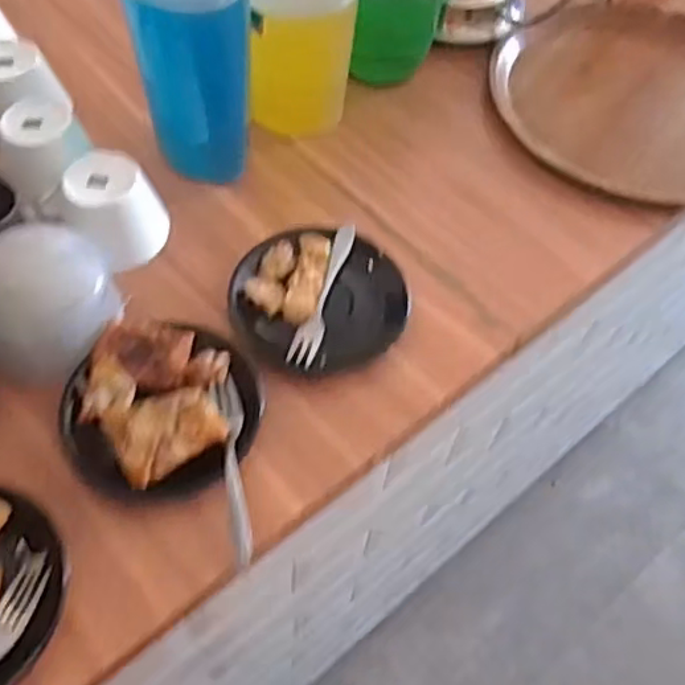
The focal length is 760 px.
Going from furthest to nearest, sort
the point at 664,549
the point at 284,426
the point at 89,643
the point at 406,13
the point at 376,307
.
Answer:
the point at 664,549
the point at 406,13
the point at 376,307
the point at 284,426
the point at 89,643

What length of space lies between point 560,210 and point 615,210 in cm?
4.8

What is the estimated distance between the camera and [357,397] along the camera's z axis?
0.570 m

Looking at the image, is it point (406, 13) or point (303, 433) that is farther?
point (406, 13)

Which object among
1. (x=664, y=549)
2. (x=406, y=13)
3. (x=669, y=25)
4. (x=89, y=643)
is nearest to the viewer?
(x=89, y=643)

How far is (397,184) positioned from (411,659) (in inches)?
38.19

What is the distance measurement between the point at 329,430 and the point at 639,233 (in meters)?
0.336

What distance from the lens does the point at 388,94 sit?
77.1 centimetres

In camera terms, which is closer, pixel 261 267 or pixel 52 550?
pixel 52 550

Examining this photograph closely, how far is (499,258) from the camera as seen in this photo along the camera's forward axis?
663 millimetres

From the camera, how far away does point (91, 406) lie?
533 mm

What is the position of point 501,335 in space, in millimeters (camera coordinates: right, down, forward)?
(126, -6, 615)

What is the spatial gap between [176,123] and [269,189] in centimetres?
10.0

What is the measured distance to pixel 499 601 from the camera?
1440mm

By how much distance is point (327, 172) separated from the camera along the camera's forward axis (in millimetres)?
702

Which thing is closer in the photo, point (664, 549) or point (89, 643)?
point (89, 643)

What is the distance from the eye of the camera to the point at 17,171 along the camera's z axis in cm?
63.4

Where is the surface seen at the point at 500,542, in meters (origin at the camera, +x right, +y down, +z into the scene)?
(0.303, 0.385, 1.505)

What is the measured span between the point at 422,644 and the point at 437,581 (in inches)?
4.38

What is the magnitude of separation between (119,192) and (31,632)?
0.330 metres

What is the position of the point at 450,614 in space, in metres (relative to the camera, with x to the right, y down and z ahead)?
(0.194, 0.493, 1.420)

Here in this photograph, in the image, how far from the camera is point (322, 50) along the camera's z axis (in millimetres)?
654

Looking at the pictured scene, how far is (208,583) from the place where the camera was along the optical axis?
1.644ft
